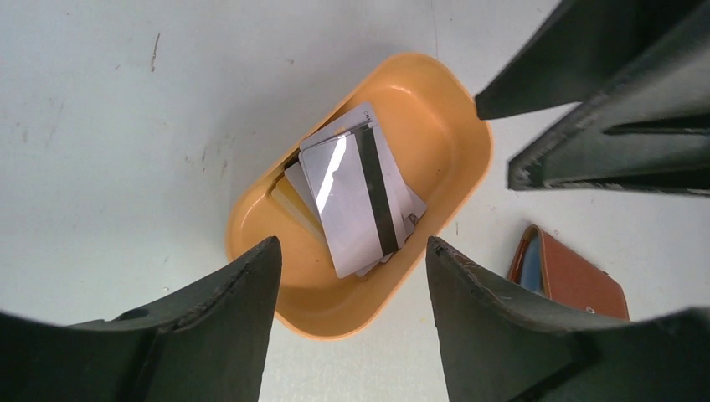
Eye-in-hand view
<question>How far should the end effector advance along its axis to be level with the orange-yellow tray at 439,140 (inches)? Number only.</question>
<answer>5.2</answer>
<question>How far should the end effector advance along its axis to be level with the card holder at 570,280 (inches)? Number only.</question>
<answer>2.0</answer>
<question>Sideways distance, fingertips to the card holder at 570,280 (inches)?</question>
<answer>6.7 to the right</answer>
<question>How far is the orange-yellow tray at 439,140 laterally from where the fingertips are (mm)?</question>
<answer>67 to the right</answer>
